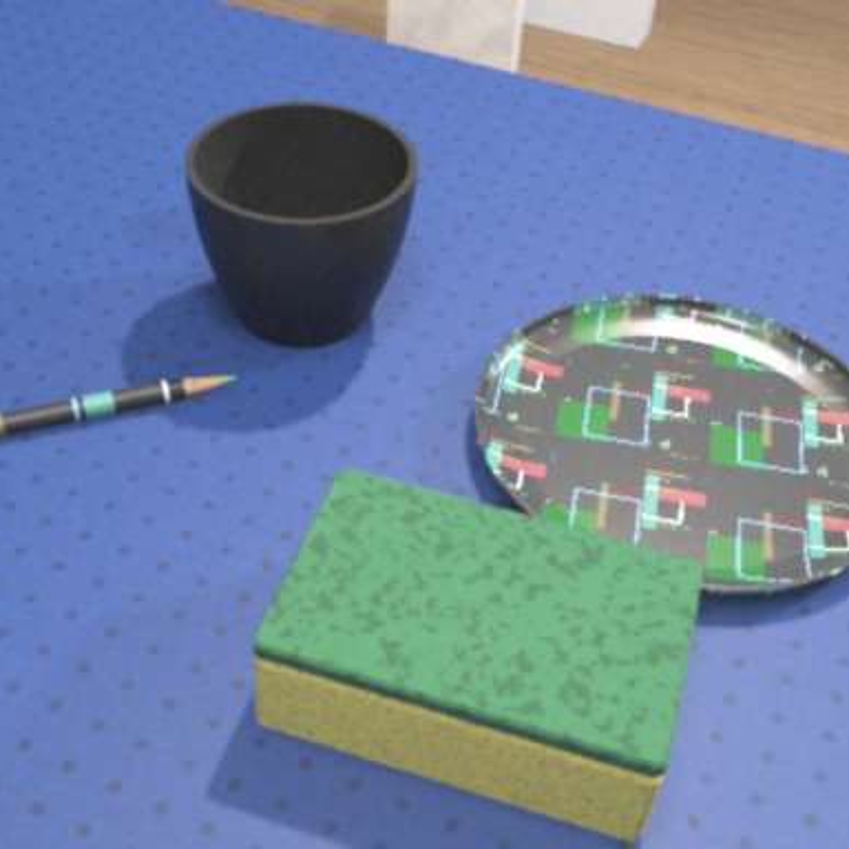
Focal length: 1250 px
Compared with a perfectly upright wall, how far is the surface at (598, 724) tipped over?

90 deg

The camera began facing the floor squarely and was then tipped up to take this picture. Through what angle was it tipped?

47 deg

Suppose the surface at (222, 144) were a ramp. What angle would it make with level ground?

86 deg

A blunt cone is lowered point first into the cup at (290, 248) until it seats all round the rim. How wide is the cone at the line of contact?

7.3 cm

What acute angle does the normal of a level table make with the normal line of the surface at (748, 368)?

1 deg

